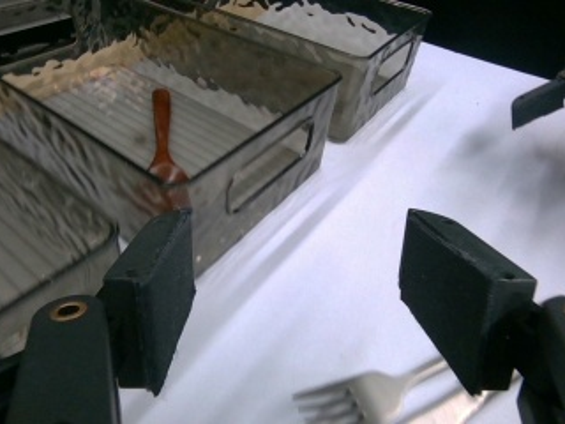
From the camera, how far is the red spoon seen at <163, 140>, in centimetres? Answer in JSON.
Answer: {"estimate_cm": 29.8}
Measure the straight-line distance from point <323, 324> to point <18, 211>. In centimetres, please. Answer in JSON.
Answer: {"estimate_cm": 19.4}
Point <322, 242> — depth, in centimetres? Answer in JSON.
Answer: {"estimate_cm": 25.2}
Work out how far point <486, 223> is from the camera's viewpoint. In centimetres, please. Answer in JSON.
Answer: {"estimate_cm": 28.0}
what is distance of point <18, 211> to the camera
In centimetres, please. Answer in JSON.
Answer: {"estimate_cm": 22.5}
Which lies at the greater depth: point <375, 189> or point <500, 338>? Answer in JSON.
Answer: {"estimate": "point <375, 189>"}
